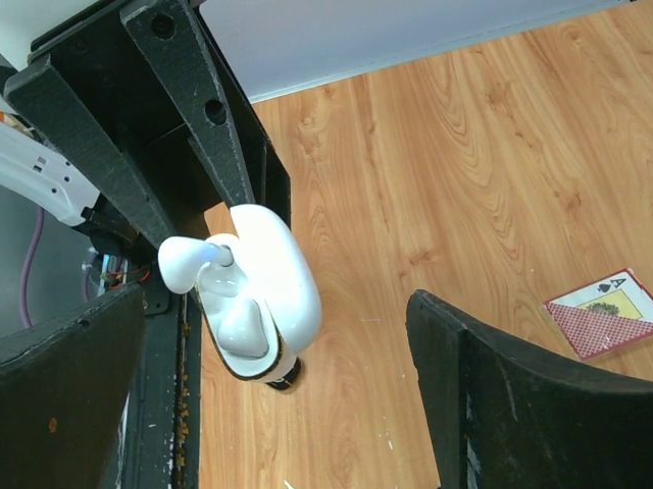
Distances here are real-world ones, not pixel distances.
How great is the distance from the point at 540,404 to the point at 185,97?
140 millimetres

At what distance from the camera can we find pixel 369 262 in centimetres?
54.3

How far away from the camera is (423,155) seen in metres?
0.595

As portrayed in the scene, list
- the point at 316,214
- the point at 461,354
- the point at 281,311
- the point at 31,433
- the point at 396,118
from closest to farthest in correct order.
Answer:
1. the point at 31,433
2. the point at 461,354
3. the point at 281,311
4. the point at 316,214
5. the point at 396,118

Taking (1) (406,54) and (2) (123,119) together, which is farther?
(1) (406,54)

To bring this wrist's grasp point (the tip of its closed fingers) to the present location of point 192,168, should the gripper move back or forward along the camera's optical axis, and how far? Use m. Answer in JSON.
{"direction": "forward", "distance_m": 0.047}

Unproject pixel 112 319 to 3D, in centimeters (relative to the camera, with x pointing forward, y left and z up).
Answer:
(11.7, 6.0, -2.1)

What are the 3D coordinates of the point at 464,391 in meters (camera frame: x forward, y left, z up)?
(0.101, -0.031, -0.033)

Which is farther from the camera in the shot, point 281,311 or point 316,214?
point 316,214

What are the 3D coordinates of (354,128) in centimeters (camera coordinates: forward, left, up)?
(63.8, -3.9, 16.8)

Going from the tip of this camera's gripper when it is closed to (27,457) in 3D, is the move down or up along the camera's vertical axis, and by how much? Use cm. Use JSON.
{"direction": "down", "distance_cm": 2.4}

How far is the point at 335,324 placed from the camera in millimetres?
516

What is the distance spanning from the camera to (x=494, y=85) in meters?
0.622

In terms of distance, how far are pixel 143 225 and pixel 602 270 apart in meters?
0.486

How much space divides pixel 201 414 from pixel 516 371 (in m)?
0.490

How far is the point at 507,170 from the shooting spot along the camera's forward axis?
0.560 meters

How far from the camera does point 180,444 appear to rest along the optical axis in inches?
19.42

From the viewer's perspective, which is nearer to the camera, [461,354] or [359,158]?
[461,354]

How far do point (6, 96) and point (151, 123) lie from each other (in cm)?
5.0

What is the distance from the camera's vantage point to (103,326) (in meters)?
0.111

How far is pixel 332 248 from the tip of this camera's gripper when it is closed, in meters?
0.414

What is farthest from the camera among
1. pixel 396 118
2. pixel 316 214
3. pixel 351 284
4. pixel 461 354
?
pixel 396 118

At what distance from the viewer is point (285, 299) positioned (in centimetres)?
12.7

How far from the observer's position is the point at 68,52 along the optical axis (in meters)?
0.145

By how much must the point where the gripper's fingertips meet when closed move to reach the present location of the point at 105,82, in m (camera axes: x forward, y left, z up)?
(0.008, 0.065, 0.078)

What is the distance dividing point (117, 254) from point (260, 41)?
0.403m

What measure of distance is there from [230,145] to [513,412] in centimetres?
12.4
